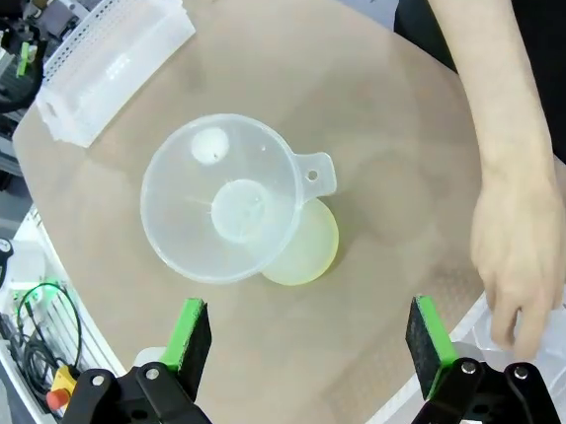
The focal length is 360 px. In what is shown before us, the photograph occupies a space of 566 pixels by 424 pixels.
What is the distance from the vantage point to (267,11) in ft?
1.626

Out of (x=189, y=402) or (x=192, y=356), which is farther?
(x=192, y=356)

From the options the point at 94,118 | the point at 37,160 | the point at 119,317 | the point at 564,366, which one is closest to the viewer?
the point at 564,366

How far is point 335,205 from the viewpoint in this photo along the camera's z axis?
1.332 ft

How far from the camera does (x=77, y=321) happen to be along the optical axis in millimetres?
639

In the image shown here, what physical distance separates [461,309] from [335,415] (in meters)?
0.184

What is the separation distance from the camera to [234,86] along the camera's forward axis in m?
0.479

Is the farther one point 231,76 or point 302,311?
point 231,76

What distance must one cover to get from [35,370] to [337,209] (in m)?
0.777

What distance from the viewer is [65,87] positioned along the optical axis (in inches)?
23.35

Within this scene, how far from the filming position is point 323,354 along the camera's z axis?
1.228 feet

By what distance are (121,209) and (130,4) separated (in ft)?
1.331

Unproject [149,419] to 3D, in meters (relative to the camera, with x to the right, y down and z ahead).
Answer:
(-0.040, 0.062, 0.089)

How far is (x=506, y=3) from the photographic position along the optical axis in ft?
0.703

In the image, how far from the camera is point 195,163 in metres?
0.230

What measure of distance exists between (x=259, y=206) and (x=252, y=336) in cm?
21.3

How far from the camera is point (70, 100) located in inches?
23.04

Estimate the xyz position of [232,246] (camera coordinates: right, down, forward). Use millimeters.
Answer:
(-35, 23, 244)

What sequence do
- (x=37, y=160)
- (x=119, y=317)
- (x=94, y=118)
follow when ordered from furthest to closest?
(x=37, y=160) → (x=94, y=118) → (x=119, y=317)

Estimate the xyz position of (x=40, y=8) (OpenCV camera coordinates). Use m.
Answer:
(-2.245, -1.867, 2.360)

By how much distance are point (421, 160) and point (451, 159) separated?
0.121ft

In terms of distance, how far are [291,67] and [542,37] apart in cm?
32.2
